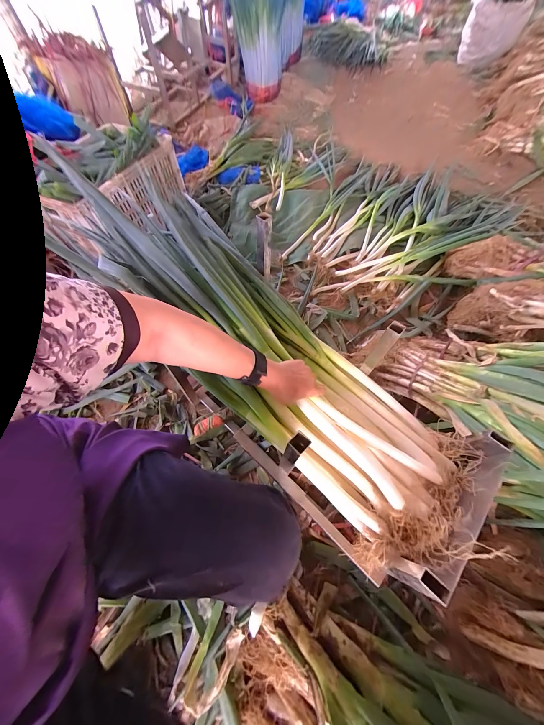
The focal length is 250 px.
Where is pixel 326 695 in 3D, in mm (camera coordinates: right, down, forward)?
(93, 567, 431)

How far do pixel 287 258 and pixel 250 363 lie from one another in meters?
0.877

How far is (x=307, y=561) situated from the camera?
627 mm

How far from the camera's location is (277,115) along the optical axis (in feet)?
6.131

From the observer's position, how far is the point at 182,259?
0.525 meters

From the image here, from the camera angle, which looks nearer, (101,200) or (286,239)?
(101,200)

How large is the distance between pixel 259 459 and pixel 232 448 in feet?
0.699

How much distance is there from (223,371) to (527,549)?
2.475 ft

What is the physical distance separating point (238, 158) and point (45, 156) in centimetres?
89.7

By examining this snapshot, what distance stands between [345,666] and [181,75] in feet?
9.763

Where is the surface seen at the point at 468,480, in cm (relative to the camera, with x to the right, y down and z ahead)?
(36.4, 22.0, 47.2)

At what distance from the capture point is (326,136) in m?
1.592

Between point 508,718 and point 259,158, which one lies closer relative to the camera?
point 508,718

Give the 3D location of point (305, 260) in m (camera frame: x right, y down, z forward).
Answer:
(0.147, -0.451, 1.118)

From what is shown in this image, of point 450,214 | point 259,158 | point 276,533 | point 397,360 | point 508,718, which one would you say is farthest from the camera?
point 259,158

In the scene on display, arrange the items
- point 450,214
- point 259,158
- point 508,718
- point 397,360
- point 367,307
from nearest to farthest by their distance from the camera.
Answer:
point 508,718 < point 397,360 < point 367,307 < point 450,214 < point 259,158

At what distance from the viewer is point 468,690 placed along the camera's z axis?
1.426 ft

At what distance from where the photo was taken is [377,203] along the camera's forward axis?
1.196 metres

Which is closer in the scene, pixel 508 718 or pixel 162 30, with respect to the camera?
pixel 508 718

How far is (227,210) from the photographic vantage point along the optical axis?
129.7 centimetres

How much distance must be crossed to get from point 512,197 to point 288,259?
123.7 centimetres

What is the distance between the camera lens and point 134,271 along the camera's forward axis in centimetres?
55.7

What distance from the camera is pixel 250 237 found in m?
1.188
